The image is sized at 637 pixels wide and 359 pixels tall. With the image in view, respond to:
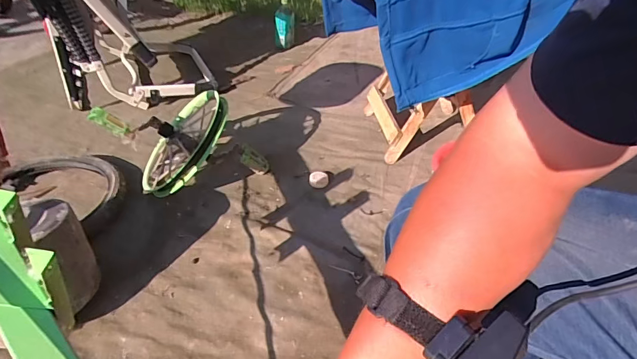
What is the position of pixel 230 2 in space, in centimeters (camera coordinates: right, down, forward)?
(-49.5, -99.1, 222.6)

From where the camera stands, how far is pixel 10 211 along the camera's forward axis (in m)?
0.435

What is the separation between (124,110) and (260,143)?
1.683 feet

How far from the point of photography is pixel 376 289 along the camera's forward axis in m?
0.277

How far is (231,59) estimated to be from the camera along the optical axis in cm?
164.0

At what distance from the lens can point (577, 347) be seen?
0.327 m

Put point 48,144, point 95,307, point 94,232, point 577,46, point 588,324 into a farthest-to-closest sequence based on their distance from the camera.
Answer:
1. point 48,144
2. point 94,232
3. point 95,307
4. point 588,324
5. point 577,46

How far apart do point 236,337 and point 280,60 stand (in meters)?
1.242

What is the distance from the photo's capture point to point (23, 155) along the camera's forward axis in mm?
1132

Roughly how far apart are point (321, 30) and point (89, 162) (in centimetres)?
134.3

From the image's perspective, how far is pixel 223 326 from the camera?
2.471 feet

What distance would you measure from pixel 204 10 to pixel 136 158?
1.436 meters

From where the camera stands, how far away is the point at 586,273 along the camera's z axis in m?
0.307

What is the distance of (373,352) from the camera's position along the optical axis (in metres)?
0.262

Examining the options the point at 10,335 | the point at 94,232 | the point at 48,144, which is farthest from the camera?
the point at 48,144

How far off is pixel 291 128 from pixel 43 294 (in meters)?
0.933

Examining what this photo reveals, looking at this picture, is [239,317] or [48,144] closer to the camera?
[239,317]

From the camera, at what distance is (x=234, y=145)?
115.3 centimetres

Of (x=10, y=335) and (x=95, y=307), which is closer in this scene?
(x=10, y=335)

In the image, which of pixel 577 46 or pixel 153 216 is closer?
pixel 577 46

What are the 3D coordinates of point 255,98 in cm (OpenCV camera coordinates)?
(-22.7, -29.2, 143.0)

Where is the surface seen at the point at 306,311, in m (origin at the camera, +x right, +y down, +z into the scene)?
(-0.023, 0.258, 0.776)

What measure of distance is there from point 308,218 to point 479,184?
2.349 ft
